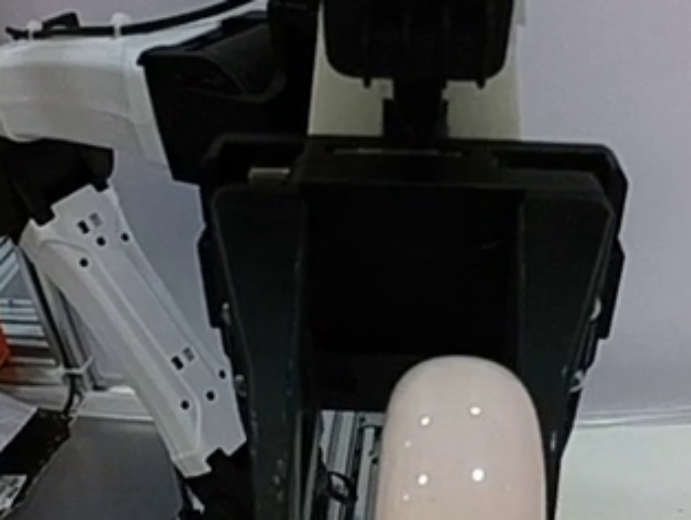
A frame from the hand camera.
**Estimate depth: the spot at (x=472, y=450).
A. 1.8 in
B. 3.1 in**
B

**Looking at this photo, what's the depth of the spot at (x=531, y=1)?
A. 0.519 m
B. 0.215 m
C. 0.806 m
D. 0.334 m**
A

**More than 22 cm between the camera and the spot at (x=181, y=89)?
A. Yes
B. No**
A

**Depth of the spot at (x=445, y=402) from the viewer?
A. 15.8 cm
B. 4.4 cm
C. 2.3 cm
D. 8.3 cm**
D

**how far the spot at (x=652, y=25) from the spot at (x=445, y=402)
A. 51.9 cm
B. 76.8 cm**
A

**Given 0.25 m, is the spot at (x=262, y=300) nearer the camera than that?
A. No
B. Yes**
B

